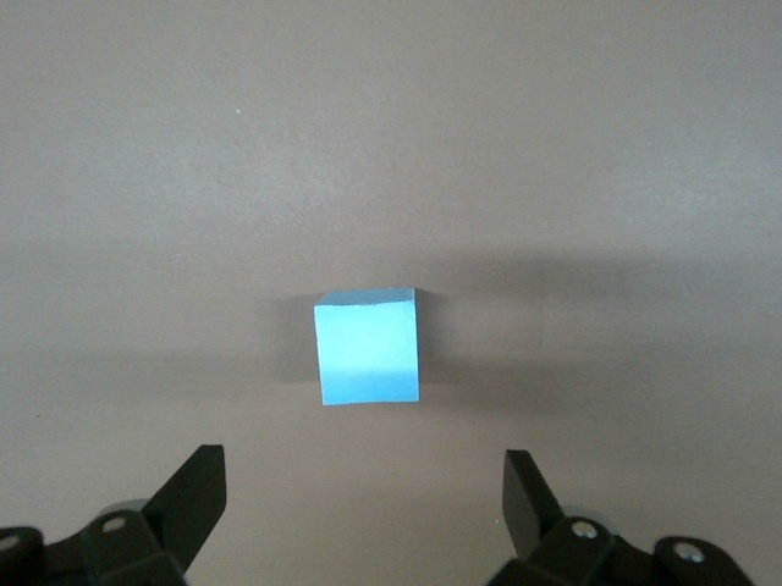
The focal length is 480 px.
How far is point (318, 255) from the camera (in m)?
0.326
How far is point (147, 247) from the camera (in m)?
0.327
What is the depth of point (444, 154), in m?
0.315
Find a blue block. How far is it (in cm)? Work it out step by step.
Pixel: (367, 347)
Edges: (316, 348), (417, 344)
Size in the image = sqrt((417 - 316)^2 + (348 - 344)^2) = 101 px
True size: about 5.8 cm
Distance from the camera = focal length * true size / size in the image = 480 * 5.8 / 101 = 27.6 cm
